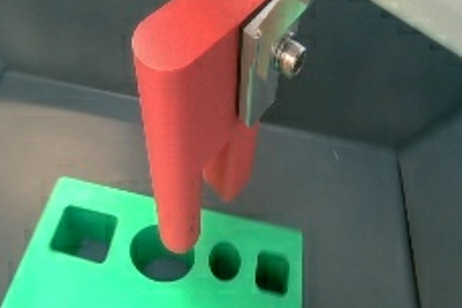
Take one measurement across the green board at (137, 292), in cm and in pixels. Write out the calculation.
Physical span ≈ 23.4 cm
Edges: (9, 292), (300, 292)
Span in pixels = 300 − 9 = 291 px
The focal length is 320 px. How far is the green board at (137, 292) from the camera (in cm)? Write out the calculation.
Distance = focal length × physical span / span in pixels = 320 × 23.4 / 291 = 25.7 cm
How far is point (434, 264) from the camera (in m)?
0.294
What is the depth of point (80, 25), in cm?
39.0
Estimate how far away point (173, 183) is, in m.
0.132
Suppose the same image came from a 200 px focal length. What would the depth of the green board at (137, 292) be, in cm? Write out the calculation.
Distance = focal length × physical span / span in pixels = 200 × 23.4 / 291 = 16.1 cm
